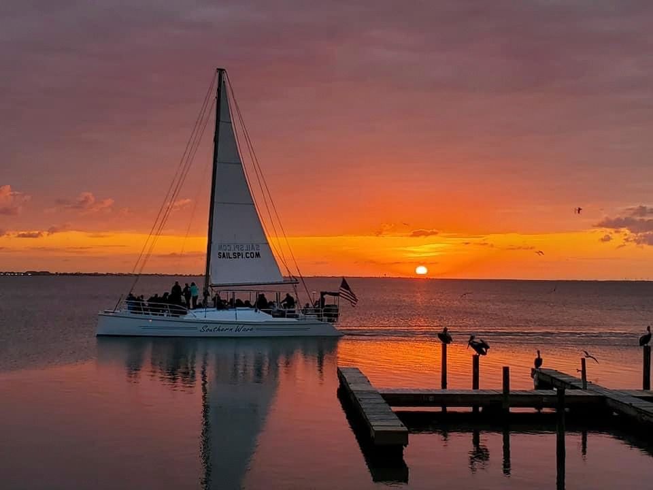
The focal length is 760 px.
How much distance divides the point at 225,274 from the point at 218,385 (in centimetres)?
1632

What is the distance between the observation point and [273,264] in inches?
1718

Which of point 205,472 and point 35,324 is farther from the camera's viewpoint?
point 35,324

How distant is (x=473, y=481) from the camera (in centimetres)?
1588

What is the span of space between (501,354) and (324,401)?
16.4 metres

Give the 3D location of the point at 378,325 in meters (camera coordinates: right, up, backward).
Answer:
(4.27, -6.62, -62.53)

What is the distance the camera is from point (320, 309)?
4519 cm

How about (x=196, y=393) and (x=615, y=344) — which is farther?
(x=615, y=344)

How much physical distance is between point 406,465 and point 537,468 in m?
2.93

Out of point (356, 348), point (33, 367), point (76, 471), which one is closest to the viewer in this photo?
point (76, 471)

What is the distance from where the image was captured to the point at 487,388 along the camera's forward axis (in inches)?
1043

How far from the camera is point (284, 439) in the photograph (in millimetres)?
18750

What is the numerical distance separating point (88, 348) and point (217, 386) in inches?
583

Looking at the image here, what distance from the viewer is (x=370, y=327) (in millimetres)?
58781

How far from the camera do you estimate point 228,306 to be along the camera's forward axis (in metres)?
43.3

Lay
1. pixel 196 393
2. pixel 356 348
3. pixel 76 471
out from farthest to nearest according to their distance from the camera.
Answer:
1. pixel 356 348
2. pixel 196 393
3. pixel 76 471

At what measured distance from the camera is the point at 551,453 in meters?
18.3

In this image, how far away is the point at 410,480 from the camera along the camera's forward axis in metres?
15.8

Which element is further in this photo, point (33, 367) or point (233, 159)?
point (233, 159)

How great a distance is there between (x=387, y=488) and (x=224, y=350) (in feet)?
74.8

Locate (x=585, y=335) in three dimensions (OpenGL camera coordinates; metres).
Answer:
(18.07, -6.32, -53.03)

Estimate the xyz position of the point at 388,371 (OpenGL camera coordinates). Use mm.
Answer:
(2473, -5042, -30266)

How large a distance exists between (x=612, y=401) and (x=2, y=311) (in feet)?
227
